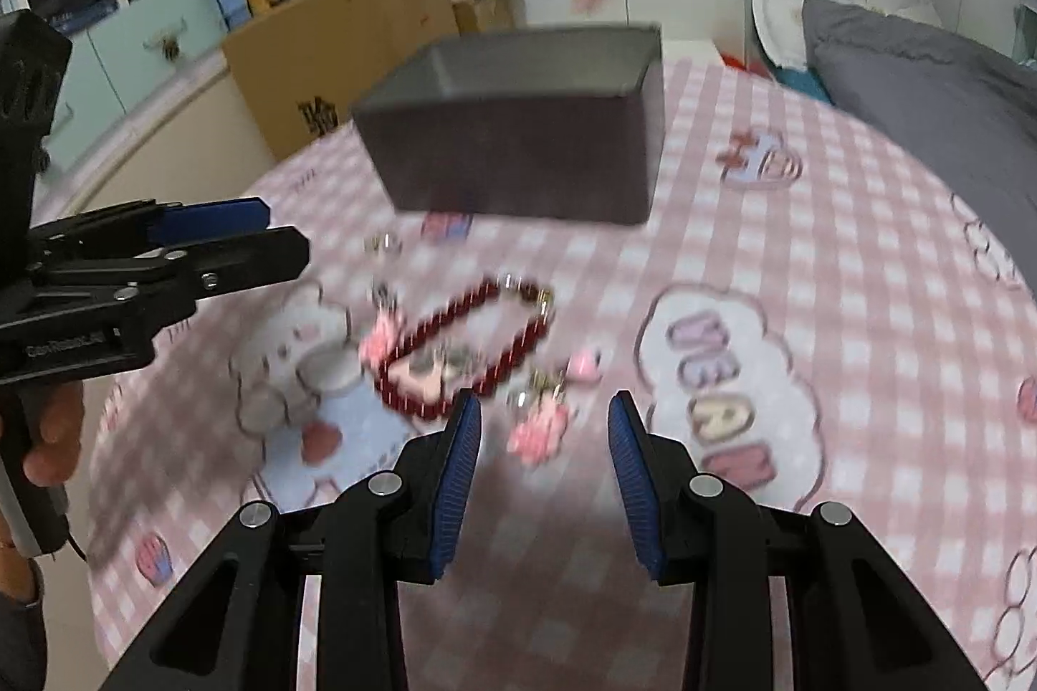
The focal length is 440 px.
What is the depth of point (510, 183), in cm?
19.6
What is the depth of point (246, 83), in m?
0.76
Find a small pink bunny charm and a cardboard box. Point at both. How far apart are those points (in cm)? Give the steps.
Small pink bunny charm: pixel (537, 434), depth ≈ 13.9 cm
Cardboard box: pixel (310, 56), depth ≈ 69.4 cm
Difference in the image plane ≈ 68.2 cm
Depth difference = 69.4 - 13.9 = 55.5 cm
Distance = √(difference in the image plane² + depth difference²) = √(68.2² + 55.5²) = 87.9 cm
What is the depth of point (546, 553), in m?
0.11
